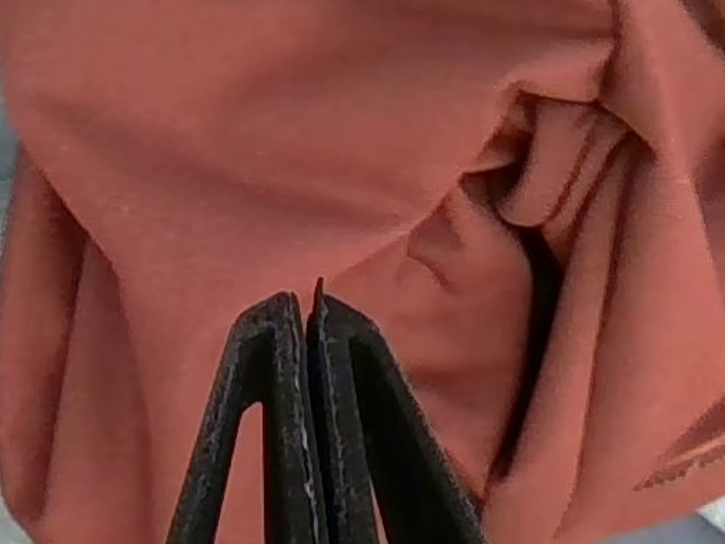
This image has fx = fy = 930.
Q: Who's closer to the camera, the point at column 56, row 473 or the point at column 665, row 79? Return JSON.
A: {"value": "point at column 56, row 473"}
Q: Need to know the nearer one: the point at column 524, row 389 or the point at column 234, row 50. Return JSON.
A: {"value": "point at column 234, row 50"}
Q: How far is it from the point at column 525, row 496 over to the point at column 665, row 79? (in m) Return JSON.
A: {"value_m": 0.102}
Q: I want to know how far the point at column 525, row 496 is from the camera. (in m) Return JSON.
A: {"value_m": 0.235}
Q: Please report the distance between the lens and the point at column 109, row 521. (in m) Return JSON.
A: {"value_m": 0.186}
